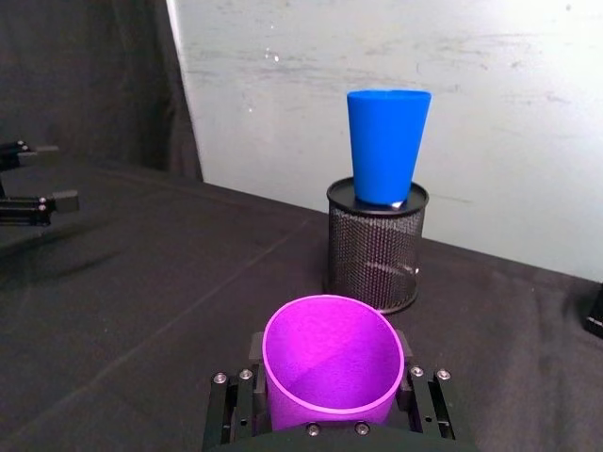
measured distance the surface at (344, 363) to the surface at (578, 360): 217 mm.
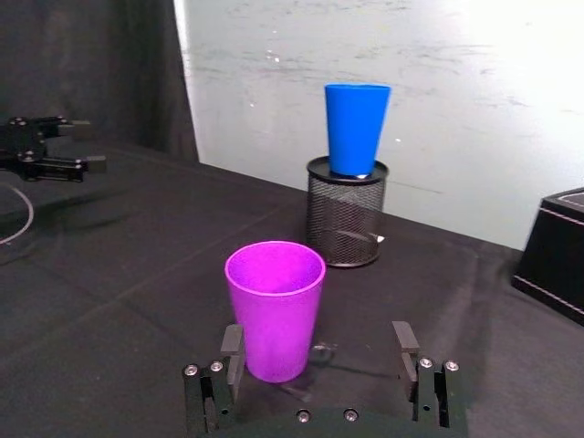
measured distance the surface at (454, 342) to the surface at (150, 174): 551 mm.
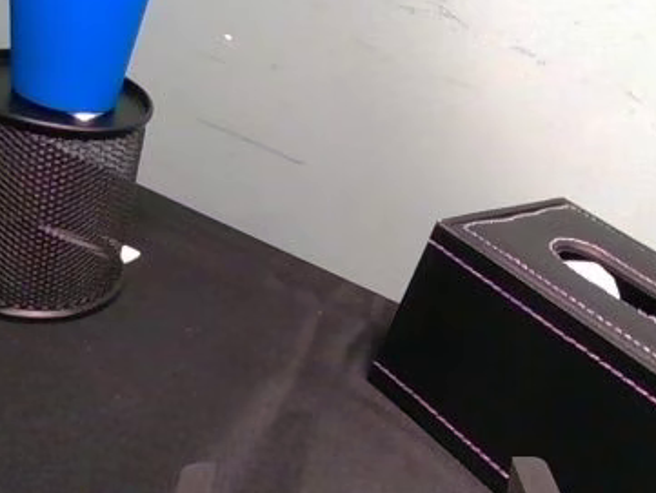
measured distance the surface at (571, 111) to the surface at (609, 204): 90 mm.
